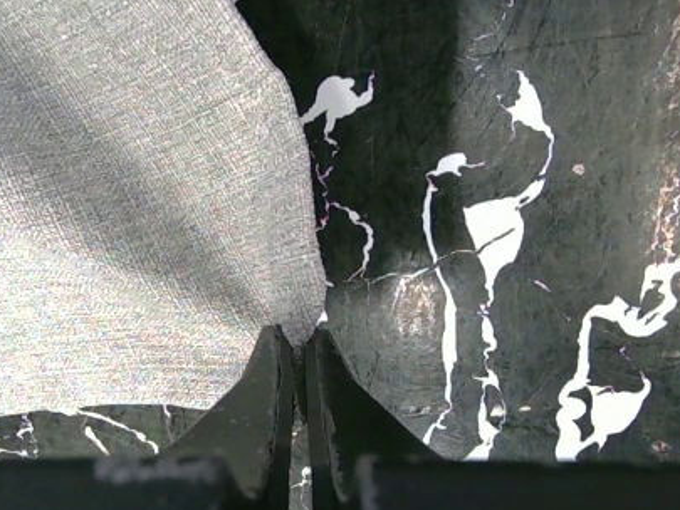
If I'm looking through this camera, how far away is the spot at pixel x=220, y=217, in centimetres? Roughly 15 centimetres.
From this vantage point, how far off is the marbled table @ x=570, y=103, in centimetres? Somewhere near 14 centimetres.
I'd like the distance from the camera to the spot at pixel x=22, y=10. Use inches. Roughly 5 inches.
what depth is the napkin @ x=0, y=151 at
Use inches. Its depth is about 6 inches.
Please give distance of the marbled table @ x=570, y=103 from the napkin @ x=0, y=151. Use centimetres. Looks like 12 centimetres.
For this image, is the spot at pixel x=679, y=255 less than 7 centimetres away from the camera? Nope
